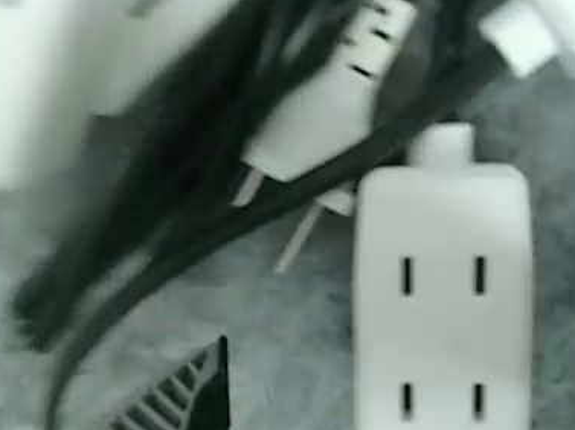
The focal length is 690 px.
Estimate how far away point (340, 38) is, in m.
0.131
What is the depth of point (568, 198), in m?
0.132
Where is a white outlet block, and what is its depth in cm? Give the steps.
Position in the image: (443, 311)
Endpoints: (353, 287), (533, 287)
Size in the image = 533 - 353 = 180 px
Real size: about 3.1 cm
Distance from the camera = focal length * real size / size in the image = 690 * 3.1 / 180 = 11.9 cm
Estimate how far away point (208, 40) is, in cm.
13.1
